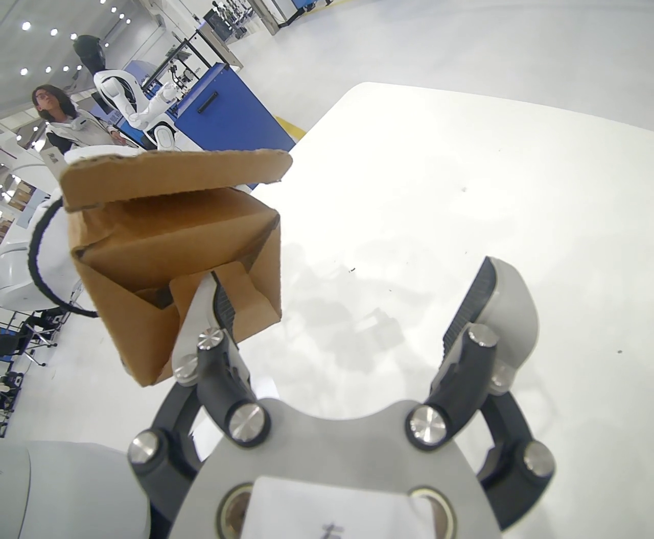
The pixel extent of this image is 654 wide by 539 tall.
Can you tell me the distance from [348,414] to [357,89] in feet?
2.502

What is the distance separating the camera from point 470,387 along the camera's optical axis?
6.1 centimetres

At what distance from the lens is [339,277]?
1.317 ft

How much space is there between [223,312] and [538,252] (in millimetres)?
327

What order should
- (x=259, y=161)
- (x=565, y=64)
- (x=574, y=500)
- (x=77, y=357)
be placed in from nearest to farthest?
(x=259, y=161) → (x=574, y=500) → (x=565, y=64) → (x=77, y=357)

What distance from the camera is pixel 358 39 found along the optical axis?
2.685 meters

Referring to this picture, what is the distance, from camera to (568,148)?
31.0 cm

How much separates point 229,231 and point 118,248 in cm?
4.5

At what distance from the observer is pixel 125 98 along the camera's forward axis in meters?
1.851

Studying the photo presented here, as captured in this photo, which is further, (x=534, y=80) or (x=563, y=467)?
(x=534, y=80)

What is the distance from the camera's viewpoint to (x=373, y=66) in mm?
2201

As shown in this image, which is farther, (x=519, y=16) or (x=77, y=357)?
(x=77, y=357)

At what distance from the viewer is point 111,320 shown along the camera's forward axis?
99 millimetres

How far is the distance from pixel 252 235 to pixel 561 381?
0.293 meters

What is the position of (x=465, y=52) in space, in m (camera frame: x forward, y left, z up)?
(1.644, -0.892, 1.414)

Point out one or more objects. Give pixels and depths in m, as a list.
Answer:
- carton (168, 240): 0.102 m

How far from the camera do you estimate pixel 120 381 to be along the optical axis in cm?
210.2

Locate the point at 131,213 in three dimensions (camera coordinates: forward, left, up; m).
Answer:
(0.100, 0.087, 0.019)
